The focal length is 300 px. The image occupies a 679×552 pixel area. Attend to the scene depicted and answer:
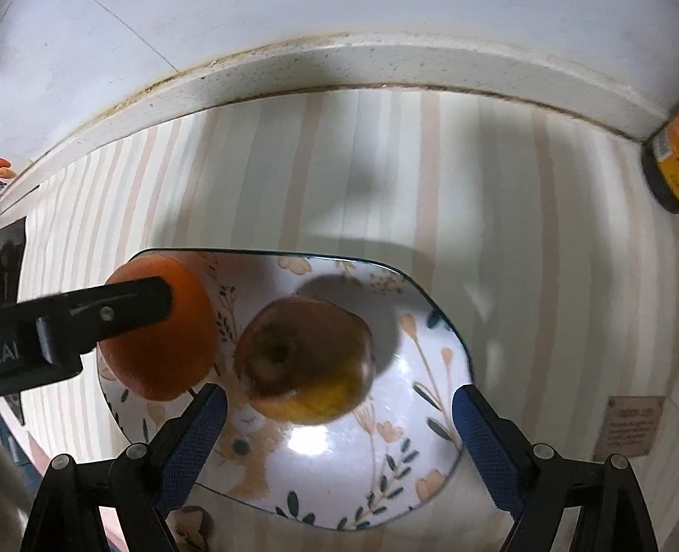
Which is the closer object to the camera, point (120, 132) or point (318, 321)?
point (318, 321)

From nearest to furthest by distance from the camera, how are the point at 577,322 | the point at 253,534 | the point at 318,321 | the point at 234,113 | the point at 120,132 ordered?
the point at 318,321 → the point at 577,322 → the point at 253,534 → the point at 234,113 → the point at 120,132

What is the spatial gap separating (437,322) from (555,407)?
103 mm

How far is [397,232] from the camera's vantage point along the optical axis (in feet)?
0.58

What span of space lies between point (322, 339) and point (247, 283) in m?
0.08

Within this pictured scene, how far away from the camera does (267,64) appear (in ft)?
0.59

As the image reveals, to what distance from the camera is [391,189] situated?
18.0cm

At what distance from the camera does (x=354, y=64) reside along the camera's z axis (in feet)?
0.58

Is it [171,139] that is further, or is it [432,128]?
[171,139]

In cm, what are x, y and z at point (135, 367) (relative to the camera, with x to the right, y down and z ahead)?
(-10.2, 4.3, 12.2)

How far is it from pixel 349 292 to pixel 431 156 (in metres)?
0.10

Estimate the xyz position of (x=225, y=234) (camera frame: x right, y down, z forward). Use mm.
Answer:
(-80, -30, 203)

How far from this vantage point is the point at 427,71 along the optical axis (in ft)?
0.56

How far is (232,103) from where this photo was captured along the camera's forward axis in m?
0.22

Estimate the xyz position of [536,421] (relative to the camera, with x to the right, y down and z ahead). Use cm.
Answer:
(12.0, 8.5, 14.1)

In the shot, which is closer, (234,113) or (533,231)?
(533,231)

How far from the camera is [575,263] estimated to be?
0.487 ft

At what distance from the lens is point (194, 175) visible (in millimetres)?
218

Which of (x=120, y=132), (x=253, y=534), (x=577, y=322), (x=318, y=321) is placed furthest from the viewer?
(x=120, y=132)

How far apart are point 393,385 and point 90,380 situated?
302 millimetres

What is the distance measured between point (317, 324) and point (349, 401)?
0.117 feet

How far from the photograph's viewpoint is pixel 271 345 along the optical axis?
0.12 metres

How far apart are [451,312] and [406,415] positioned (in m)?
0.06
